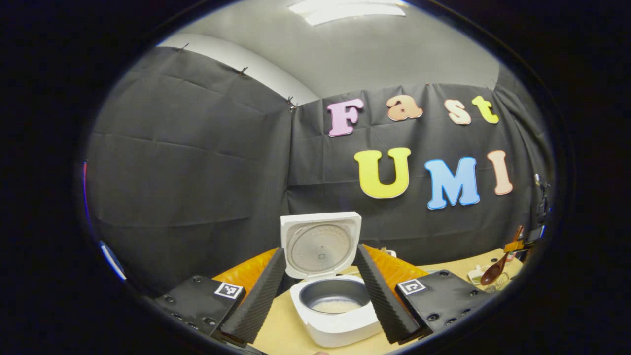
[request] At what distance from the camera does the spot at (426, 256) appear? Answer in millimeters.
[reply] It's 641 millimeters away.
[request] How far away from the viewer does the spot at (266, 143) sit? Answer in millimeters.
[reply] 1082 millimeters, roughly.
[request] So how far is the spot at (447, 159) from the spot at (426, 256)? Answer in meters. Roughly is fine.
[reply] I get 0.65 meters.
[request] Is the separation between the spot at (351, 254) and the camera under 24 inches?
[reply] yes
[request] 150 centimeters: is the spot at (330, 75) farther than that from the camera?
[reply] yes
